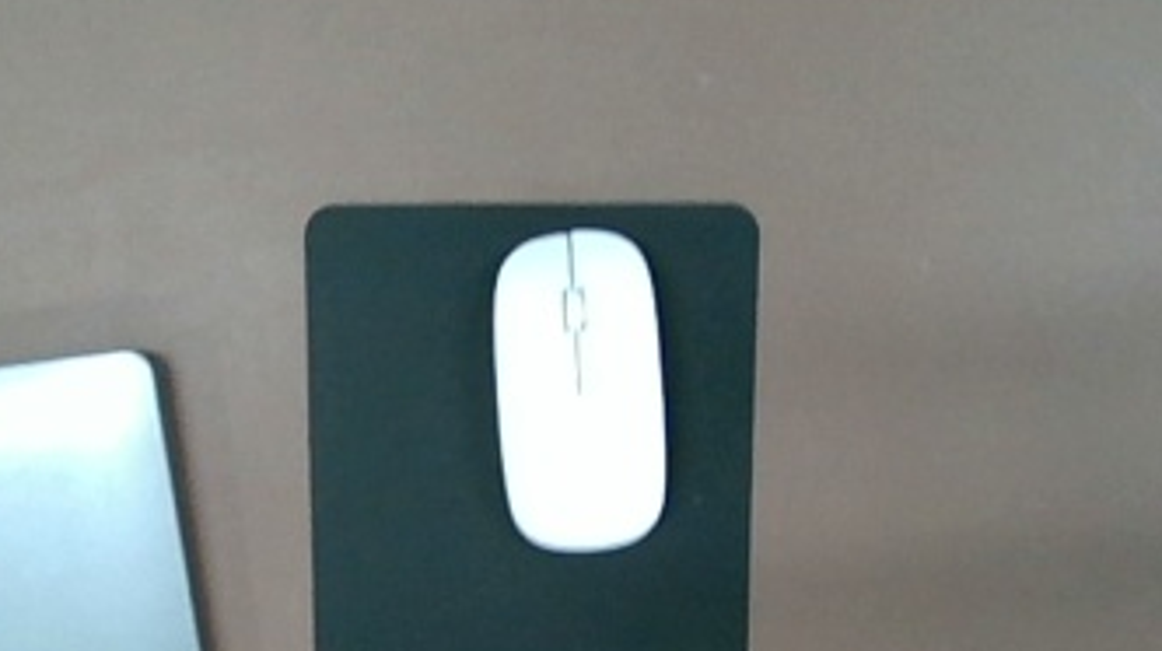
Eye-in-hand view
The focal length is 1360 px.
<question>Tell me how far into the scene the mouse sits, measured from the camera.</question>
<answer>Maybe 18.7 inches.</answer>
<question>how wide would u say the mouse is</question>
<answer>Best guess: 2.3 inches.</answer>
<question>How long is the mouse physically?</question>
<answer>That's around 4.5 inches.</answer>
